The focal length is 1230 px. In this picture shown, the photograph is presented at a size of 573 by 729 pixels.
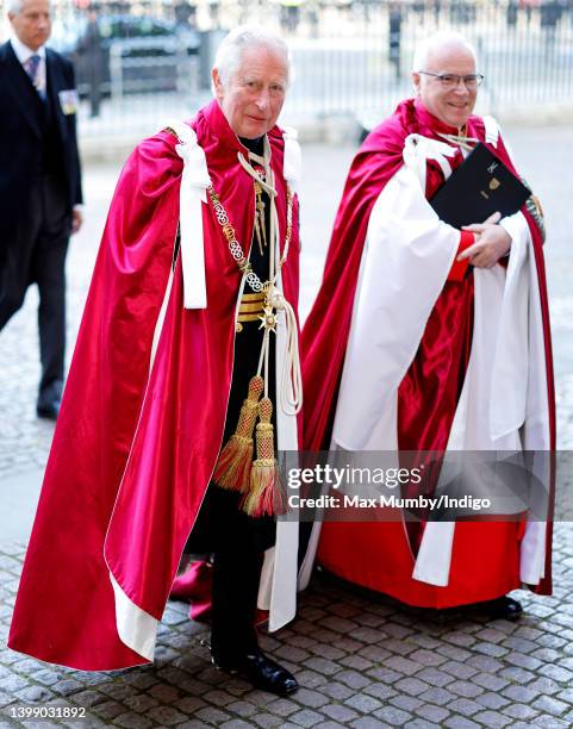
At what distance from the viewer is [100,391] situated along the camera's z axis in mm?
3457

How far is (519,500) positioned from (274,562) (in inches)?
37.6

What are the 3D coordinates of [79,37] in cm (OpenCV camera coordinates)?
(-245, -386, 1458)

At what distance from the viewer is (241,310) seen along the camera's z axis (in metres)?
3.51

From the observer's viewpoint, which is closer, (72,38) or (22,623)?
(22,623)

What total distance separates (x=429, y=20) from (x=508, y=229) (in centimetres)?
1413

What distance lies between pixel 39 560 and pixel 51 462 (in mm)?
282

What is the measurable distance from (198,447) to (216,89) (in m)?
0.99

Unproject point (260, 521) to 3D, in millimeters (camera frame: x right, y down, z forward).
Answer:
(-77, 462, 3635)

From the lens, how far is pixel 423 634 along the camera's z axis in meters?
4.03

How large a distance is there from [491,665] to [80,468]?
1.41m

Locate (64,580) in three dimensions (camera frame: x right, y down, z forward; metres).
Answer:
(-0.63, 0.62, 3.52)

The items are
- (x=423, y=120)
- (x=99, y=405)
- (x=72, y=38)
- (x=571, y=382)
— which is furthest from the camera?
(x=72, y=38)

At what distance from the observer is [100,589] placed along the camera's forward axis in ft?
11.5

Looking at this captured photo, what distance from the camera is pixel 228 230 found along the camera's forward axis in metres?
3.43

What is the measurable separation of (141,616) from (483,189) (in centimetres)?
173

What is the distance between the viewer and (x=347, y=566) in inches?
170

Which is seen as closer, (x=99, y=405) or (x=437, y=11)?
(x=99, y=405)

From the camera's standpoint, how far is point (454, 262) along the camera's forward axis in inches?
157

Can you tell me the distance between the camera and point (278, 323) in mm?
3592

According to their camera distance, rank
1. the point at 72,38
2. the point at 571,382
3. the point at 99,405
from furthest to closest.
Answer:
the point at 72,38 → the point at 571,382 → the point at 99,405

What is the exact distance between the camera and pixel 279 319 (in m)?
3.60

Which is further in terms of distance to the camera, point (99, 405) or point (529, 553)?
point (529, 553)
